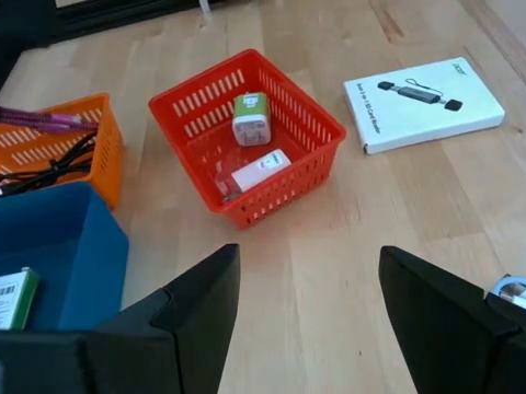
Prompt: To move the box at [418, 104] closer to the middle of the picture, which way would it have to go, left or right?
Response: Left

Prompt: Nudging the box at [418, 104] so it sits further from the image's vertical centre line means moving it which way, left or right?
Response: Right

